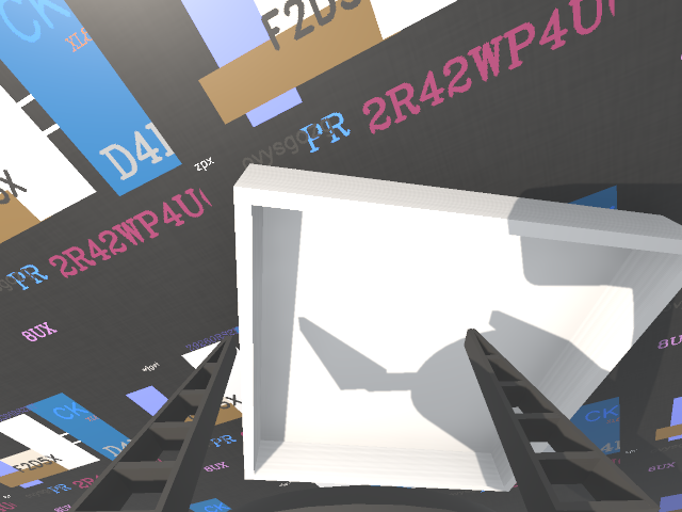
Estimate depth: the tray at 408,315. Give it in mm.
169 millimeters
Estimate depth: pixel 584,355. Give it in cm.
17.0 centimeters
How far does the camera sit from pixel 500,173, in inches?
5.3 inches
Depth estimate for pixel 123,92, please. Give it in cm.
11.6 centimeters
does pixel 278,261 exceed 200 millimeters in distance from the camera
No
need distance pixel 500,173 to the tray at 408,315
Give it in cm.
7.8 centimeters
